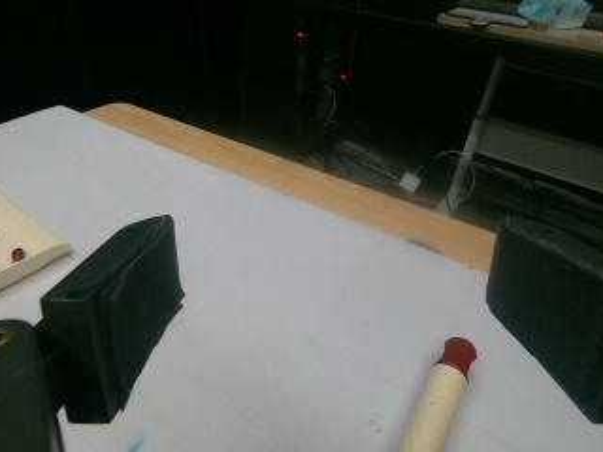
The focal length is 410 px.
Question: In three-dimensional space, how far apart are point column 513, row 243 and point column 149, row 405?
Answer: ~23.3 centimeters

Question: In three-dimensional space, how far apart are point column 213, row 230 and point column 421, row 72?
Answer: ~146.1 centimeters

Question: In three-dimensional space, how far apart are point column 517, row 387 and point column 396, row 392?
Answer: ~8.3 centimeters

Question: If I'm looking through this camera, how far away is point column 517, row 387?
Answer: ~27.2 centimeters

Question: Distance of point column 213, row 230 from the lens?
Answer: ~38.5 centimeters

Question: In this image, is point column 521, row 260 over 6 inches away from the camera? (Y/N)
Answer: N

